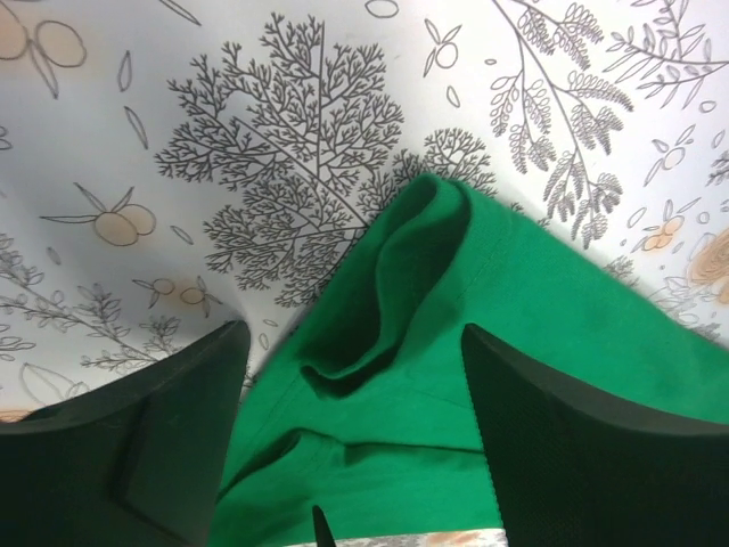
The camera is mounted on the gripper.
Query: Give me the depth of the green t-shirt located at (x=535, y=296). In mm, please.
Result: 168 millimeters
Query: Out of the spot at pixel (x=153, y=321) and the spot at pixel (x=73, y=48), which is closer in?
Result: the spot at pixel (x=73, y=48)
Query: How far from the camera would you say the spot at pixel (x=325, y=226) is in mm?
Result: 130 millimeters
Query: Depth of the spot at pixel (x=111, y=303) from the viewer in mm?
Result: 129 millimeters
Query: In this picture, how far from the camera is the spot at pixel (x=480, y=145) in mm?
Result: 126 millimeters
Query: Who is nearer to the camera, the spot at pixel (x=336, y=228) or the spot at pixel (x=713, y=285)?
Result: the spot at pixel (x=336, y=228)
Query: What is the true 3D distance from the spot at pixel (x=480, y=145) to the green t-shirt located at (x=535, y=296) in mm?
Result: 70 millimeters
